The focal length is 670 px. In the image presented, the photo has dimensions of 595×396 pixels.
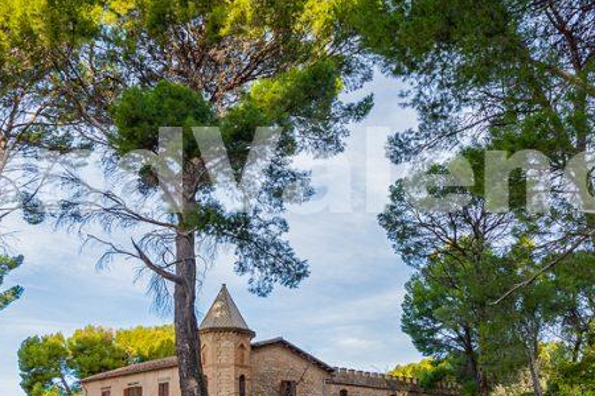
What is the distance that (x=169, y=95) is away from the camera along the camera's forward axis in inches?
480

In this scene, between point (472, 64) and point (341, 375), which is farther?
point (341, 375)

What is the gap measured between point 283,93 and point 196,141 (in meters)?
2.05

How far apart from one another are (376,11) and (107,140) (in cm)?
751

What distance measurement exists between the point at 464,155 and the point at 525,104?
1080 millimetres

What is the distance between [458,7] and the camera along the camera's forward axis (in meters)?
7.99

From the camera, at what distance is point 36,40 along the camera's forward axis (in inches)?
548

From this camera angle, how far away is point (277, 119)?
1298cm

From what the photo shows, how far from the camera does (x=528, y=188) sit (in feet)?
30.5

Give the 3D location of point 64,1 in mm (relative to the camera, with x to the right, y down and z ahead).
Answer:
(-4657, -3918, 13186)

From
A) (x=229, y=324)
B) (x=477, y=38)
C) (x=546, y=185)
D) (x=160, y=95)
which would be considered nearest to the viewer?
(x=477, y=38)

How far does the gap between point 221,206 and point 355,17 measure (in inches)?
199

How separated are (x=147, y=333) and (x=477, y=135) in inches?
1228

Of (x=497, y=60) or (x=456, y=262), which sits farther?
(x=456, y=262)

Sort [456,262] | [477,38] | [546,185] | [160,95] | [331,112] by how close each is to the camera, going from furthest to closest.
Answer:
[456,262] > [331,112] > [160,95] > [546,185] > [477,38]

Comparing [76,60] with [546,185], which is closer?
[546,185]

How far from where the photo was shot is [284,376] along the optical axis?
2569 centimetres

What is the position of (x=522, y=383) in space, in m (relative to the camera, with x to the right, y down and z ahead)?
(7.47, 6.15, 22.85)

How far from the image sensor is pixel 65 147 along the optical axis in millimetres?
16337

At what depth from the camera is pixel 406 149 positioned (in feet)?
35.2

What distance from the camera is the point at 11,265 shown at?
19.7m

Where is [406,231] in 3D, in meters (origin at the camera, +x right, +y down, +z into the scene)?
(2.86, 0.87, 17.82)

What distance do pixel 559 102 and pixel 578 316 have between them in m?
14.6
